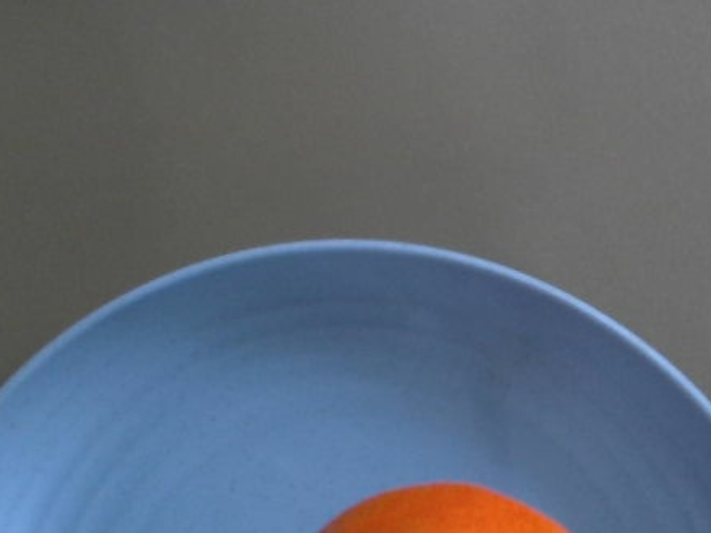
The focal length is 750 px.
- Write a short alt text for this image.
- Blue dish holding a partly visible orange object on a gray surface.
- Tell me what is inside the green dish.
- The dish is blue, not green, and it holds a rounded orange object that is only partly in view.
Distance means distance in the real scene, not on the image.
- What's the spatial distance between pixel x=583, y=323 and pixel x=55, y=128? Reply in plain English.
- 0.156 m or so.
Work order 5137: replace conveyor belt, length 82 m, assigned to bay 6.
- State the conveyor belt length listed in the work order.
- The listed conveyor belt length is 82 m.
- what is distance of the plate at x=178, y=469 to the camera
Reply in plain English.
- 0.203 m from the camera.
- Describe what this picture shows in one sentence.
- A round blue dish sits on a plain grayish surface, with part of a bright orange, rounded object visible inside it at the bottom edge of the picture.
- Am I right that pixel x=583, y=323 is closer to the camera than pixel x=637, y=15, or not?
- yep
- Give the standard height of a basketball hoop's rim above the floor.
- 10 feet (about 3.05 m)
